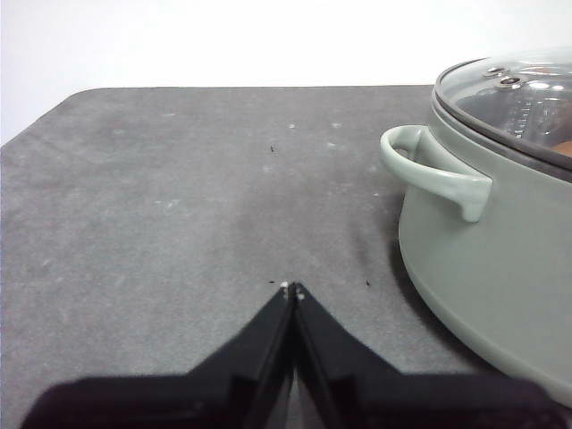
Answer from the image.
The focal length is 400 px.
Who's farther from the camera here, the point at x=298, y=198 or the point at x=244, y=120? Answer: The point at x=244, y=120.
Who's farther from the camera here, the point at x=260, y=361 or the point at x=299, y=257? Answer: The point at x=299, y=257.
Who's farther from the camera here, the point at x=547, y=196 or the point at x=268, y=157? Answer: The point at x=268, y=157.
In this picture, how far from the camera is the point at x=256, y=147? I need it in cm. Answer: 51.5 cm.
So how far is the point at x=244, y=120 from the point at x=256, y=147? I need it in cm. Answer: 10.3 cm.
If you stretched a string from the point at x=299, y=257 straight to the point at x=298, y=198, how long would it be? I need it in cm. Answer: 9.4 cm.
